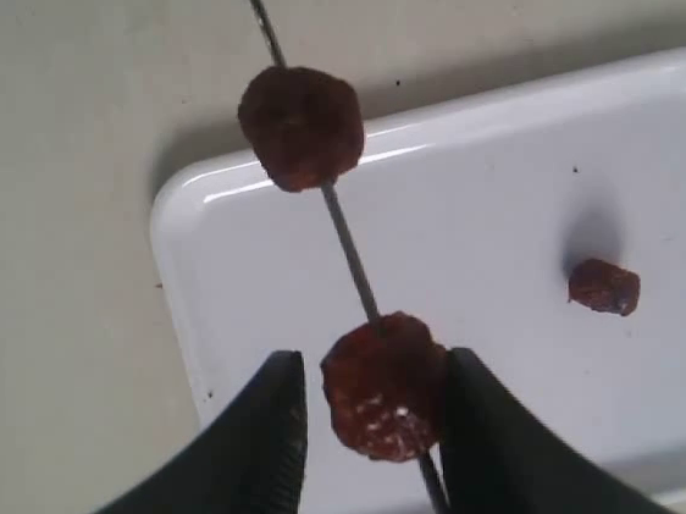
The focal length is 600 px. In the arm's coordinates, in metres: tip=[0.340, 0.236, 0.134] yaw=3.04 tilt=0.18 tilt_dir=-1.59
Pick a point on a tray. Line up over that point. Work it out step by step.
Tray: at (474, 198)
Spot straight below the gripper: (373, 395)
Gap right in the picture ≈ 0.046 m
Gap up in the picture ≈ 0.022 m
Picture right, in the arm's axes = (cos(yaw), sin(yaw)) = (cos(3.04), sin(3.04)) = (-0.995, 0.101)
Picture up, in the arm's axes = (-sin(yaw), cos(yaw)) = (-0.101, -0.995)
Move = gap right · picture right + gap up · picture up = 0.046 · (-0.995, 0.101) + 0.022 · (-0.101, -0.995) = (-0.048, -0.017) m
Goal = tip + move = (0.340, 0.236) + (-0.048, -0.017) = (0.292, 0.219) m
Distance to move = √((-0.048)² + (-0.017)²) = 0.051 m
Lined up before the move (within 0.02 m)? 0.051 ≥ 0.02, so no
